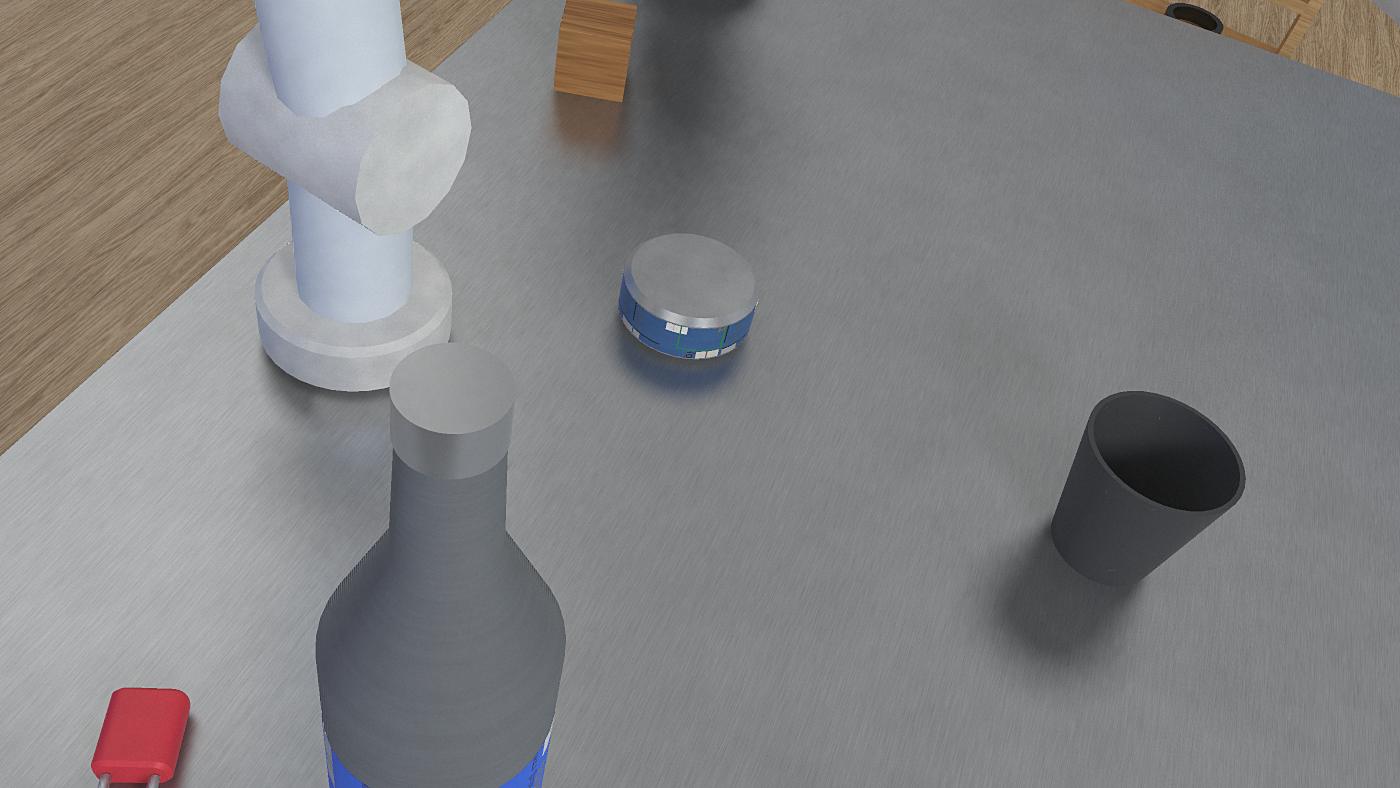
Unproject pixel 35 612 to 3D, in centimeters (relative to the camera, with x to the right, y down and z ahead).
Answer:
(-30.5, 10.0, 55.5)

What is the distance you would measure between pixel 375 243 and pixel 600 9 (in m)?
0.353

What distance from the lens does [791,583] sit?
64.0 centimetres

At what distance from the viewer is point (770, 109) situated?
37.10 inches

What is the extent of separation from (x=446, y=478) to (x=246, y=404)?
40.8 centimetres

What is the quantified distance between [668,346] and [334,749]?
0.389 metres

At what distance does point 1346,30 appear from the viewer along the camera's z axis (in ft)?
10.264

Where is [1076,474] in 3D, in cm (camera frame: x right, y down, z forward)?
(20.4, 4.4, 65.3)

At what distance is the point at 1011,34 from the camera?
1.094 meters

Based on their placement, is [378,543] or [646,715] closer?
[378,543]

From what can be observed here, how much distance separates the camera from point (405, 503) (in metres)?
0.307

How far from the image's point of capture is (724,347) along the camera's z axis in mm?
737

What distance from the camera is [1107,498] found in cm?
62.8

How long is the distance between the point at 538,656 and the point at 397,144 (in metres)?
0.305

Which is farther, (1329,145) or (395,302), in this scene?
(1329,145)

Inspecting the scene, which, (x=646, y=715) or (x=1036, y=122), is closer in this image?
(x=646, y=715)

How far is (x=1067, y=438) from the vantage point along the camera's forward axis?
2.466 ft
